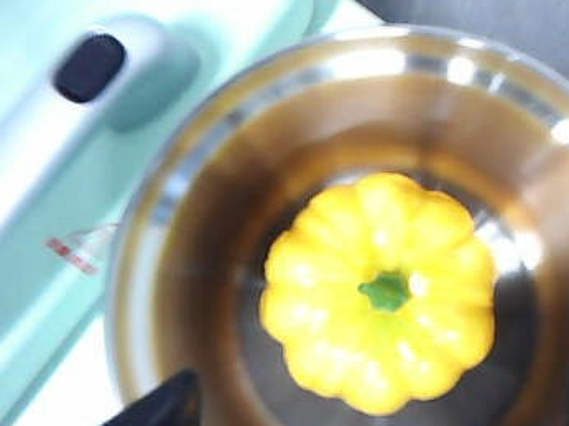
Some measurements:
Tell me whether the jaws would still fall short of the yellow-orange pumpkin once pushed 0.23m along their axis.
No
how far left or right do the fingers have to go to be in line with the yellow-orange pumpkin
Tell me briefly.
0.001m left.
